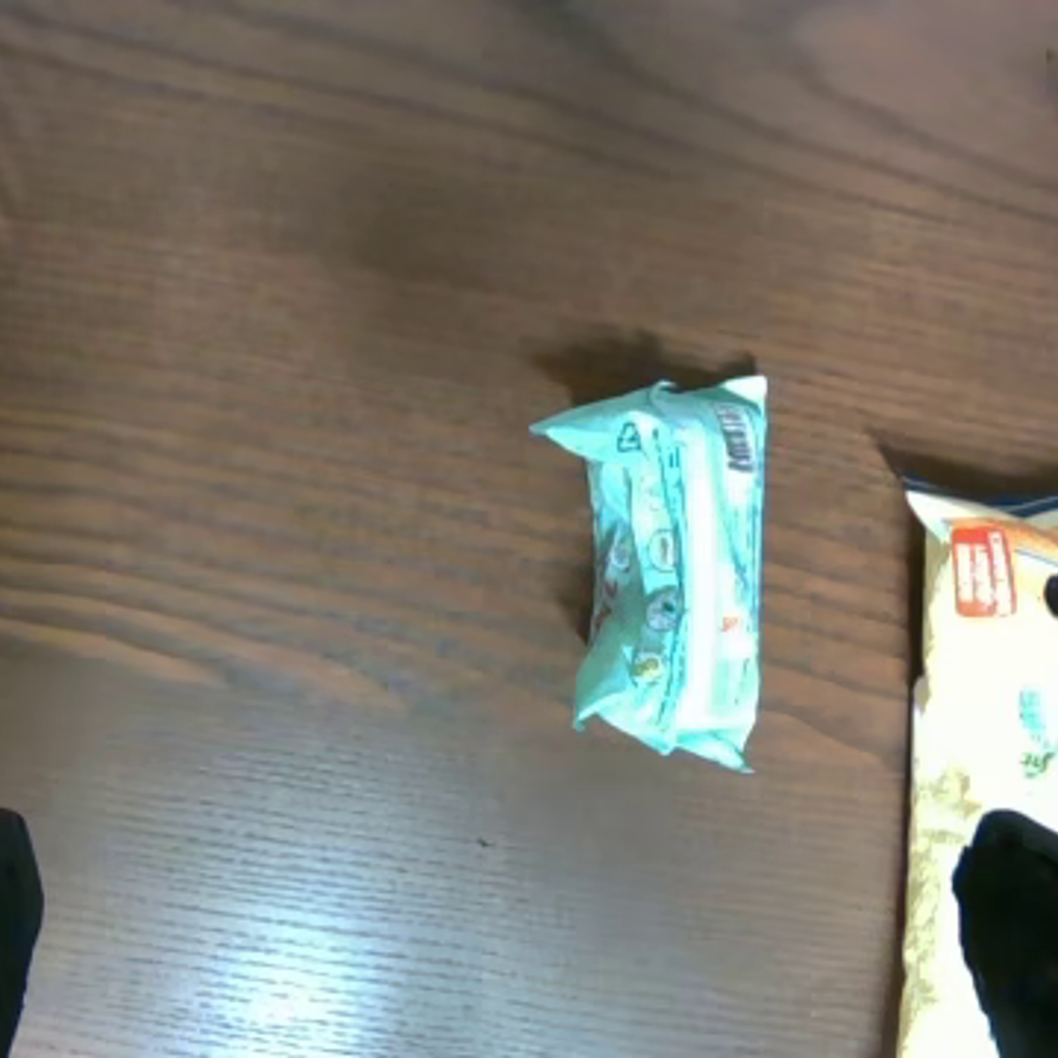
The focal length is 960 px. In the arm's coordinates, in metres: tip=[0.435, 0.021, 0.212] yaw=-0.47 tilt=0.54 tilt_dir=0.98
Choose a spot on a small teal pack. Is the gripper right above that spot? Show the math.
Small teal pack: at (668, 442)
Where the gripper would land: (433, 687)
Gap right in the image ~ 0.067 m
Gap up in the image ~ 0.076 m
Image right, in the arm's axes = (cos(yaw), sin(yaw)) = (cos(-0.47), sin(-0.47)) = (0.892, -0.453)
Image up, in the arm's axes = (-sin(yaw), cos(yaw)) = (0.453, 0.892)
Move = gap right * image right + gap up * image up = 0.067 * (0.892, -0.453) + 0.076 * (0.453, 0.892) = (0.094, 0.037) m
Goal = tip + move = (0.435, 0.021) + (0.094, 0.037) = (0.529, 0.058) m
Length of the move = sqrt(0.094**2 + 0.037**2) = 0.101 m
Lined up (within 0.02 m)? 0.101 >= 0.02, so no
